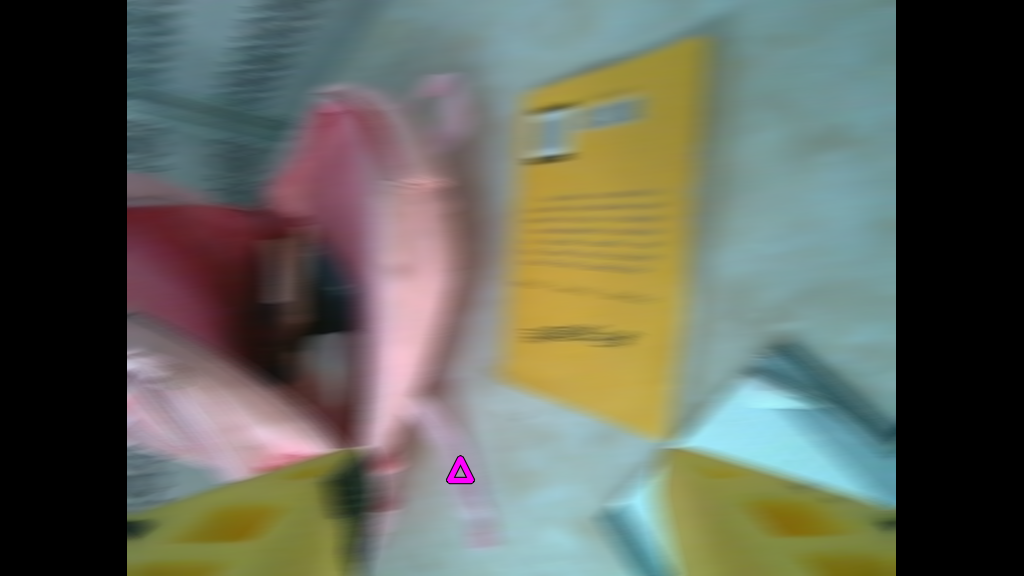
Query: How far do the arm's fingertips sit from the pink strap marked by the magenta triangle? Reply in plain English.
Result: Around 34.3 cm to the pink strap marked by the magenta triangle.
